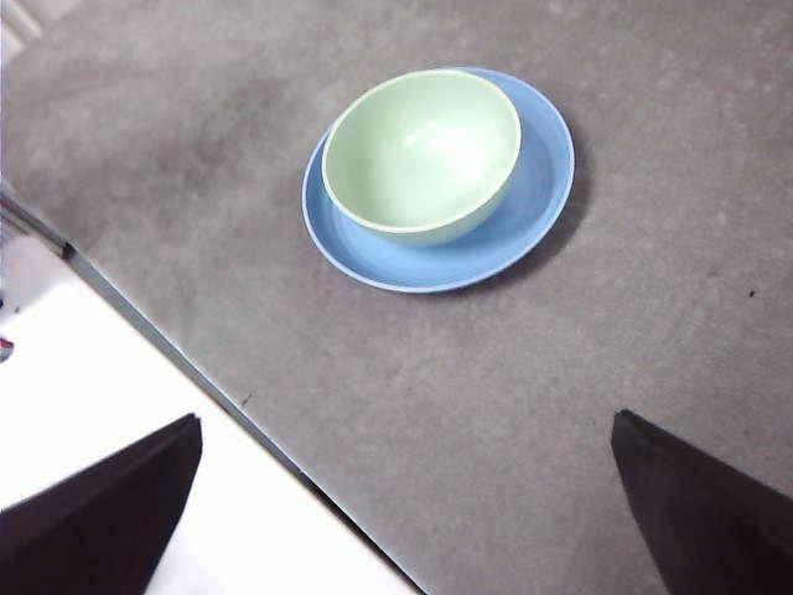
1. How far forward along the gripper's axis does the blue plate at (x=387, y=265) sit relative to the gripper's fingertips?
27.5 cm forward.
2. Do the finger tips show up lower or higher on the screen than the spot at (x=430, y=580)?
In the photo, the finger tips appear higher than the spot at (x=430, y=580).
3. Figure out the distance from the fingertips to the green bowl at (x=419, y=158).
Estimated at 33.2 cm.
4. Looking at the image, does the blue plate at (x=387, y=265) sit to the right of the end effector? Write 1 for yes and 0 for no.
0
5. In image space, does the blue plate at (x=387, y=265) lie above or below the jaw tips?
In the photo, the blue plate at (x=387, y=265) is above the jaw tips.
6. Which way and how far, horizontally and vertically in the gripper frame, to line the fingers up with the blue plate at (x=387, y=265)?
It's 1.4 cm left and 5.2 cm down.
